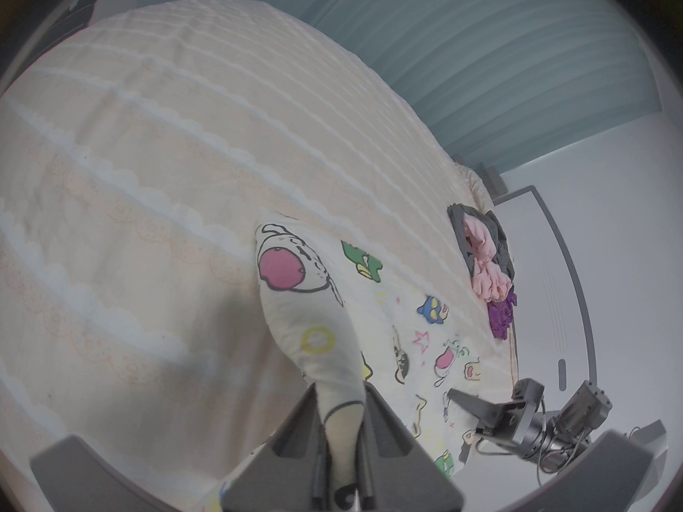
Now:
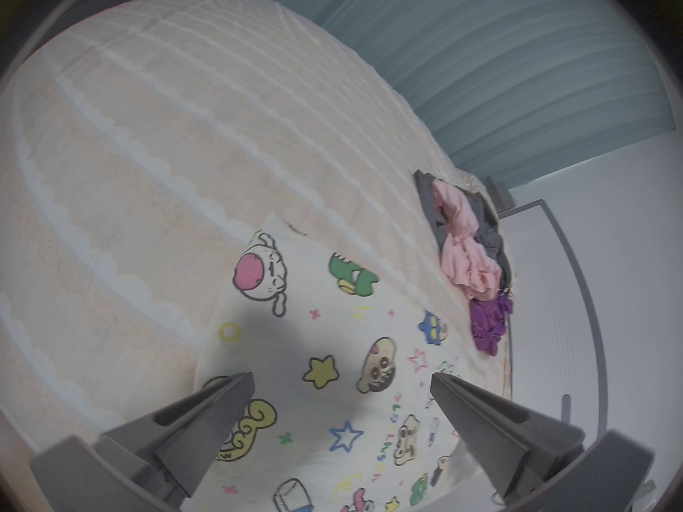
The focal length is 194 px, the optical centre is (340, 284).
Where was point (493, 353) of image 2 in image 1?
[505, 337]
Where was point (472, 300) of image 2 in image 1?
[489, 303]
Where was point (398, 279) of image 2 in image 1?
[460, 317]
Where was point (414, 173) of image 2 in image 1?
[447, 208]
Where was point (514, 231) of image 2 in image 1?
[508, 218]
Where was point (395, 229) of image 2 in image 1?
[454, 280]
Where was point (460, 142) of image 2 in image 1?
[455, 134]
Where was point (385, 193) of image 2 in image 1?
[445, 250]
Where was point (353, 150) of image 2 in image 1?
[425, 220]
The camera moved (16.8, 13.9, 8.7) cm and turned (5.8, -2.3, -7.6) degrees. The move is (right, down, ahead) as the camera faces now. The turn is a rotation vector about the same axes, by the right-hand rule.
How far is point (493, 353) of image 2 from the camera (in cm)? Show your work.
Match in image 1: (505, 337)
Lens distortion: too large to triangulate
Depth ≈ 41.2 cm
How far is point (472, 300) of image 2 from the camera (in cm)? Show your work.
Match in image 1: (489, 303)
Lens distortion: too large to triangulate
Depth ≈ 42.8 cm
